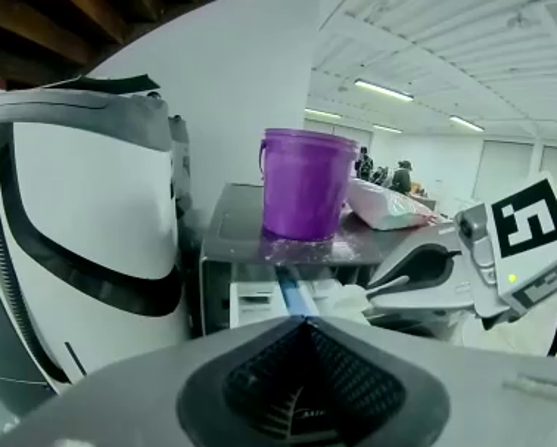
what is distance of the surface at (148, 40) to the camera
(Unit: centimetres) Looks like 111.1 centimetres.
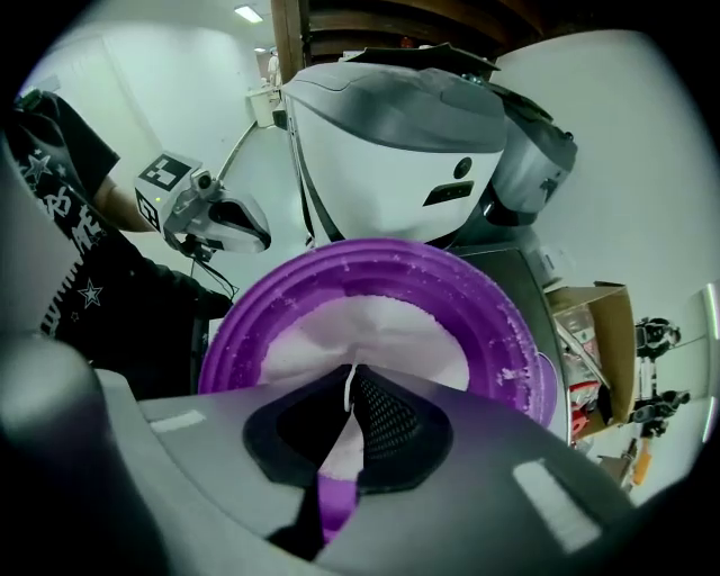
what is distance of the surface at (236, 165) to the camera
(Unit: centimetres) Looks like 182.1 centimetres.
